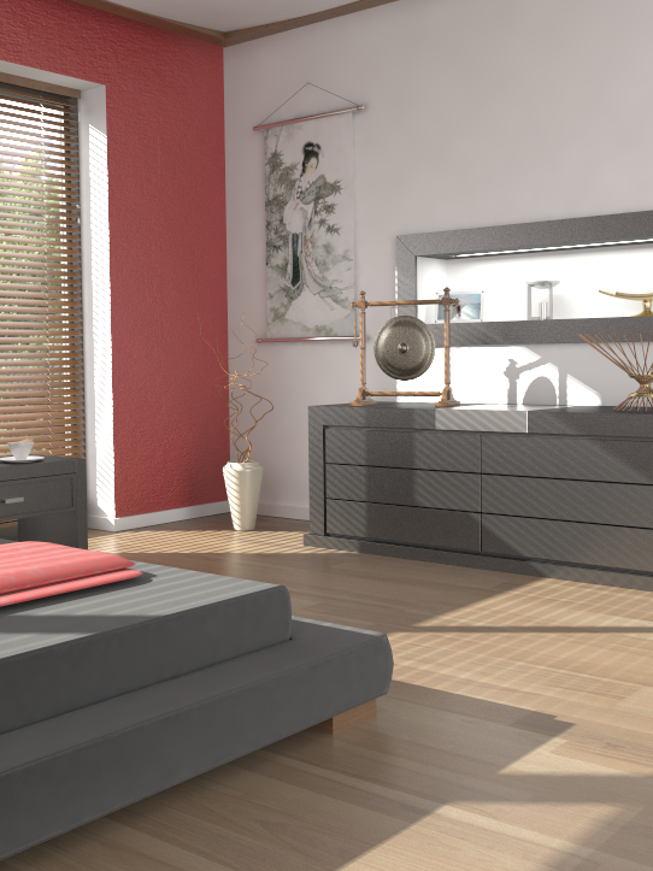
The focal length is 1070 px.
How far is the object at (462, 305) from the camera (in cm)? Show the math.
Endpoints: (436, 308), (482, 308)
Real size ≈ 21.0 cm
Size in pixels = 482 − 436 = 46 px
Depth = focal length × real size ÷ size in pixels = 1070 × 21.0 ÷ 46 = 488.5 cm
